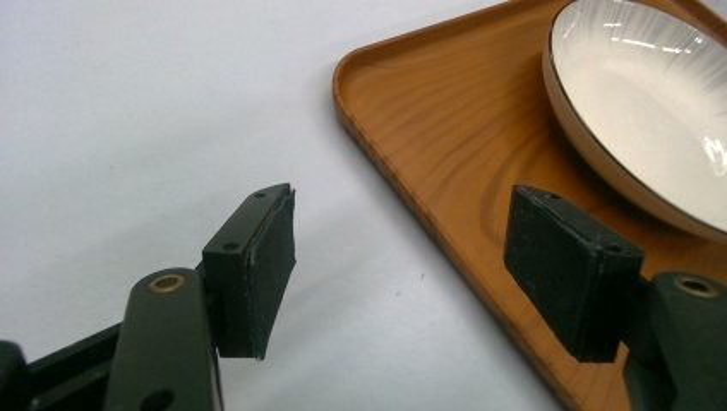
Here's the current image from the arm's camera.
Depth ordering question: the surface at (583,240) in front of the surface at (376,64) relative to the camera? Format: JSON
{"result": true}
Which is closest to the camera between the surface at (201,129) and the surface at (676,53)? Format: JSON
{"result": "surface at (201,129)"}
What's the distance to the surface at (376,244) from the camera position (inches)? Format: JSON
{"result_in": 6.5}
